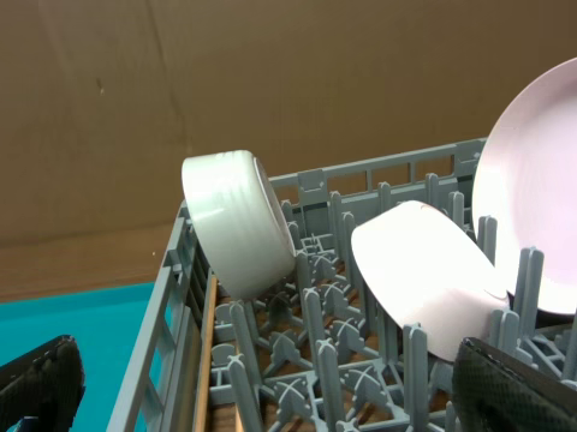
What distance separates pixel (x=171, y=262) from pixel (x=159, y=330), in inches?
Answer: Just about 3.3 in.
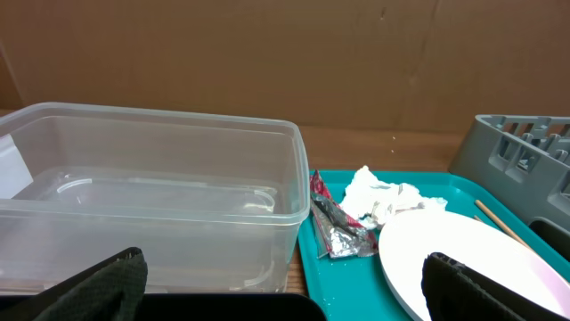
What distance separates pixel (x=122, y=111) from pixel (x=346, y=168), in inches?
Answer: Just about 13.3 in.
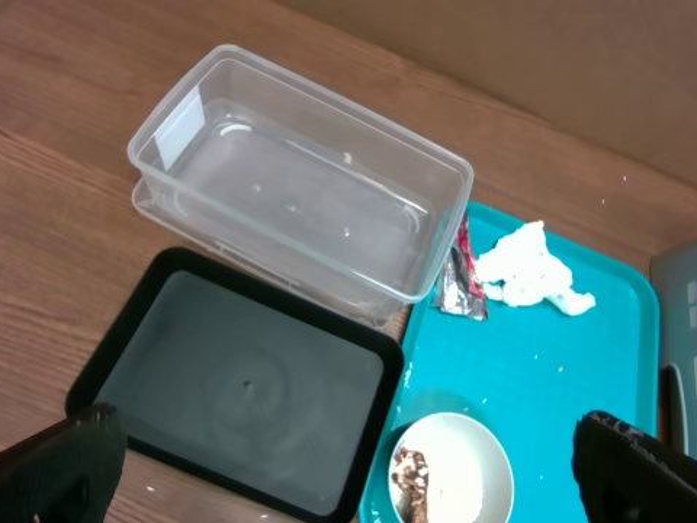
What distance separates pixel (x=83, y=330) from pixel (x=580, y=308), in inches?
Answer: Just about 21.6 in.
